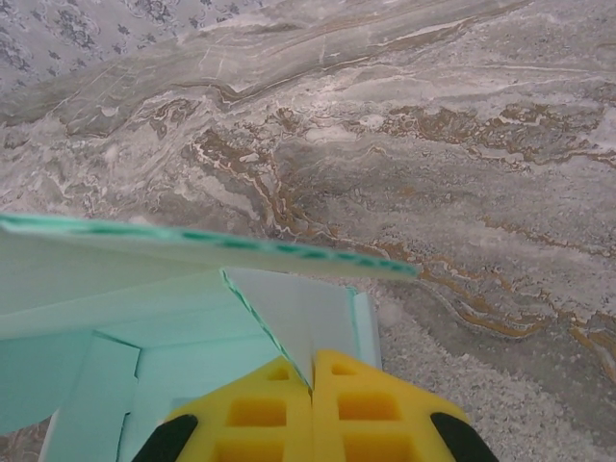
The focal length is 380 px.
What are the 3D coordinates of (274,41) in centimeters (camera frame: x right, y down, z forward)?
(-3.2, -17.7, 35.0)

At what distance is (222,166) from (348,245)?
5.02 inches

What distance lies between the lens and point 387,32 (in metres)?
0.300

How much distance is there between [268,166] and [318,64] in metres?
0.106

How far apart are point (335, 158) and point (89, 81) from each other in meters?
0.367

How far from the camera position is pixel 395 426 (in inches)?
2.38

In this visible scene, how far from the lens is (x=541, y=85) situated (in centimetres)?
22.6

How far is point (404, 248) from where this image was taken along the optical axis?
205 mm

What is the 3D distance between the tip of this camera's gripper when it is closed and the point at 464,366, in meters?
0.105

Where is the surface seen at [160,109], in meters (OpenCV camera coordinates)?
(-0.144, -0.118, 0.361)

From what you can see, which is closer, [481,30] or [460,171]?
[460,171]

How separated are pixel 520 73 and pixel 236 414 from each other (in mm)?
258

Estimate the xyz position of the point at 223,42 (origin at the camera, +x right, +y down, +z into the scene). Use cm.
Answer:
(-8.7, -19.3, 38.1)

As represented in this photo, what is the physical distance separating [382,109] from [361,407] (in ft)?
0.743

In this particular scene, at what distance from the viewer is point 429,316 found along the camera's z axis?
0.183 m

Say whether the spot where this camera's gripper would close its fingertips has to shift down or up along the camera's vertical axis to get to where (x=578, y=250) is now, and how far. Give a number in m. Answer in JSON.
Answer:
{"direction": "up", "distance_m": 0.026}

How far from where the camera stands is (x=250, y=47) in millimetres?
358

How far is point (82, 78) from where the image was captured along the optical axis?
0.457 metres

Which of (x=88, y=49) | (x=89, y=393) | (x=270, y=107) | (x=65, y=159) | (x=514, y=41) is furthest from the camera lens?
(x=88, y=49)

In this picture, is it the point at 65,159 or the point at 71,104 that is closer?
the point at 65,159

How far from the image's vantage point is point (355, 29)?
0.316 m

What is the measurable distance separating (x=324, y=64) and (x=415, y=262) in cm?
19.2

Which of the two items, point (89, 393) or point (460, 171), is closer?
point (89, 393)

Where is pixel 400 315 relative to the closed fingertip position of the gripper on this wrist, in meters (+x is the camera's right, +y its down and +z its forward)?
(0.045, 0.007, 0.095)

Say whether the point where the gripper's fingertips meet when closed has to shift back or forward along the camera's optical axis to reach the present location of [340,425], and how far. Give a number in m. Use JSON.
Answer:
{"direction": "back", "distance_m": 0.032}

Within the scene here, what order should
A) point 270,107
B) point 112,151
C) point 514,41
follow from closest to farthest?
1. point 514,41
2. point 270,107
3. point 112,151

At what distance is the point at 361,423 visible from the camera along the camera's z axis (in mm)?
61
